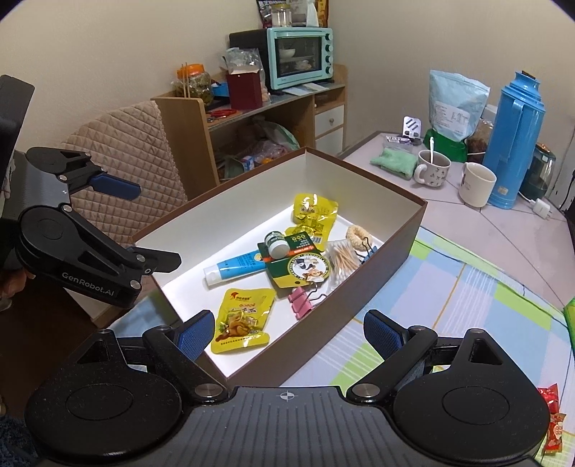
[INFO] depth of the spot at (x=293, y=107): 118.7 cm
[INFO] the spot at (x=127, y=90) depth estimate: 79.6 cm
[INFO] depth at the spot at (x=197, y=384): 5.9 cm
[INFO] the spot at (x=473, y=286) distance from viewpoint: 37.4 cm
